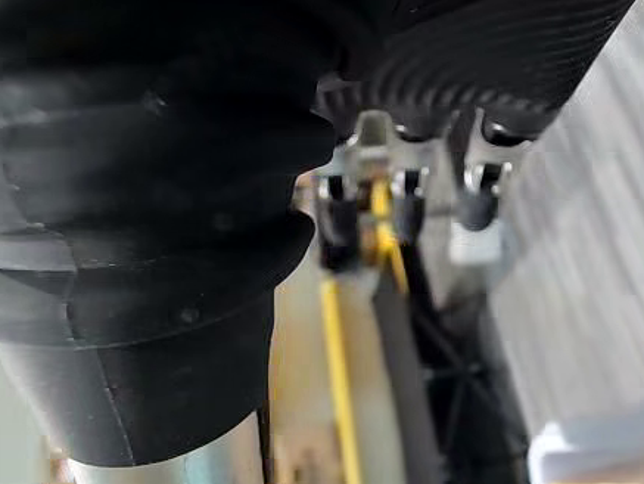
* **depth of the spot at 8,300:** 6 cm
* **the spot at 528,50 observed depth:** 9 cm
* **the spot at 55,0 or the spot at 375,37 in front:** The spot at 55,0
